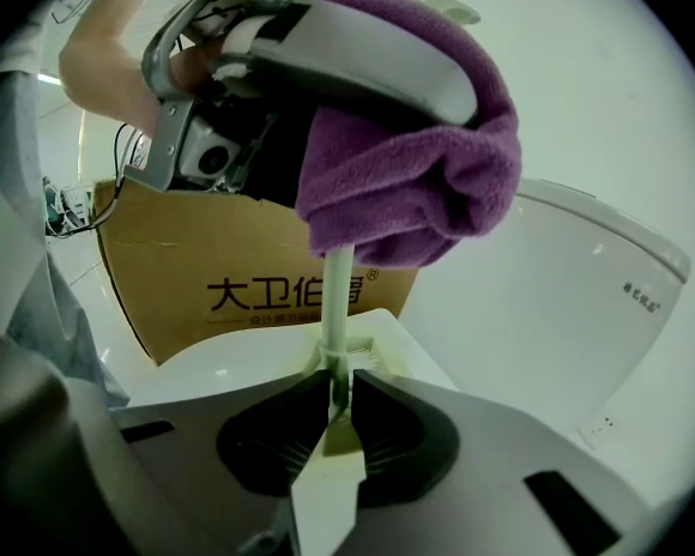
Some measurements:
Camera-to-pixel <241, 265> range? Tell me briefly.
About 32.2 cm from the camera.
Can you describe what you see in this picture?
A wide-angle view shows dark gripper jaws holding a pale handle, with a purple cloth, a second gripper-like device with a camera, a person's arm, a brown box with Chinese writing and smooth white surfaces around them.
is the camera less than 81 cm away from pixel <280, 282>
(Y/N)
Y
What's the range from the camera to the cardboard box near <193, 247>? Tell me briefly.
27.1 cm or so.
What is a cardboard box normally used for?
It is normally used for packing, storing or shipping goods.
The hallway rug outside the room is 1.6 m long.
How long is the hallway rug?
1.6 m
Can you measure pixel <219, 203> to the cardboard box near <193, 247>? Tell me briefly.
They're about 10.0 cm apart.
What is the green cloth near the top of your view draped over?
The cloth is purple, not green.
